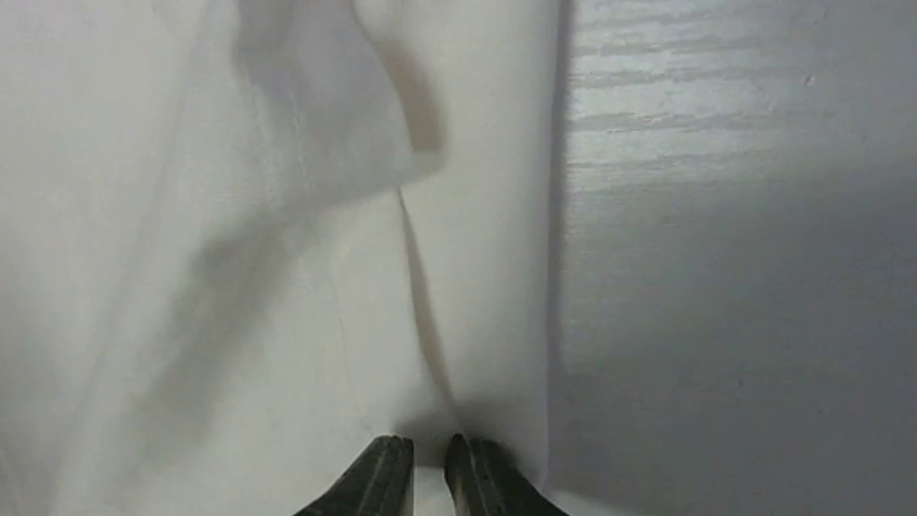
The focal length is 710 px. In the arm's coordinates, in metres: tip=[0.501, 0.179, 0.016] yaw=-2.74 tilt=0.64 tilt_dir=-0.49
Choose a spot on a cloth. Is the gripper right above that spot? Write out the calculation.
Cloth: at (210, 185)
Where the gripper would land: (421, 442)
Gap right in the image ≈ -0.040 m
Gap up in the image ≈ 0.053 m
Image right, in the arm's axes = (cos(yaw), sin(yaw)) = (cos(-2.74), sin(-2.74)) = (-0.920, -0.391)
Image up, in the arm's axes = (-sin(yaw), cos(yaw)) = (0.391, -0.920)
Move = gap right · image right + gap up · image up = -0.040 · (-0.920, -0.391) + 0.053 · (0.391, -0.920) = (0.058, -0.033) m
Goal = tip + move = (0.501, 0.179) + (0.058, -0.033) = (0.559, 0.146) m
Distance to move = √(0.058² + (-0.033)²) = 0.067 m
Lined up (within 0.02 m)? 0.067 ≥ 0.02, so no
